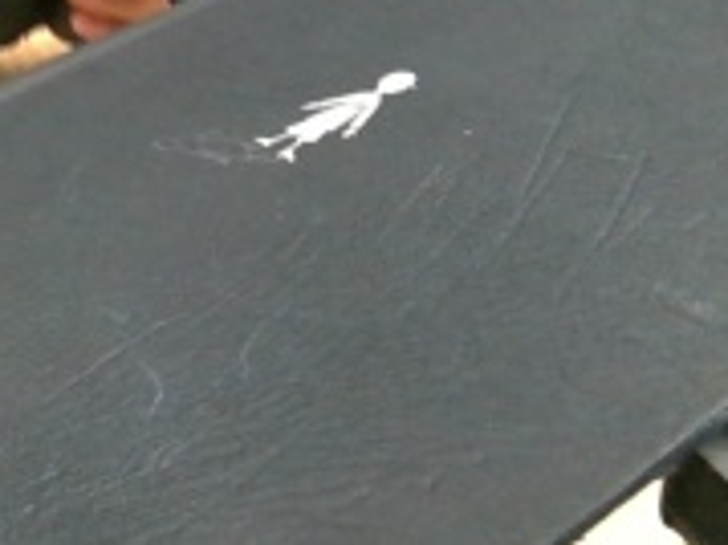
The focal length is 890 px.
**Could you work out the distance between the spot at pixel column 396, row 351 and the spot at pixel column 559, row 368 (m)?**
roughly 0.016 m

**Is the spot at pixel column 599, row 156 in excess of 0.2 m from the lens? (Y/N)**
N

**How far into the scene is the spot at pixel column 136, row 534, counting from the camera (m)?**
roughly 0.081 m

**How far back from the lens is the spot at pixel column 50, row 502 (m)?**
roughly 0.085 m

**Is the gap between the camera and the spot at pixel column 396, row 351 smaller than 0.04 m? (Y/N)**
N

